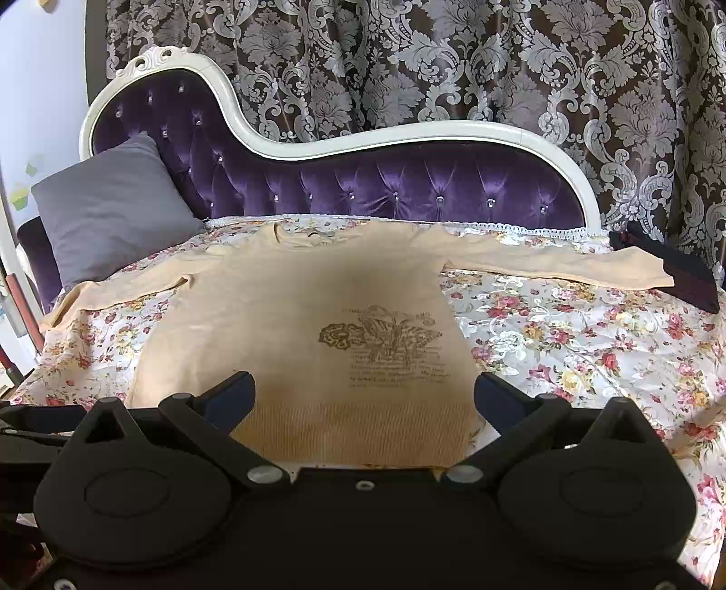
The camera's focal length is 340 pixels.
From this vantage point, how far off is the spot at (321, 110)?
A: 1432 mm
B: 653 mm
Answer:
B
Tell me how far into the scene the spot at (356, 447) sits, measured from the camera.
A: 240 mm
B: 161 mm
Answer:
A
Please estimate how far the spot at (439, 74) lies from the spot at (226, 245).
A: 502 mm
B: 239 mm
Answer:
A
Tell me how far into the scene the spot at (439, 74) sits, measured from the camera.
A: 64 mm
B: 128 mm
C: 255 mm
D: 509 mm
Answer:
D
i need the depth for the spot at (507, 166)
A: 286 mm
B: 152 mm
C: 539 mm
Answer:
C
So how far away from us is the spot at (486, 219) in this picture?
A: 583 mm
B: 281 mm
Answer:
A
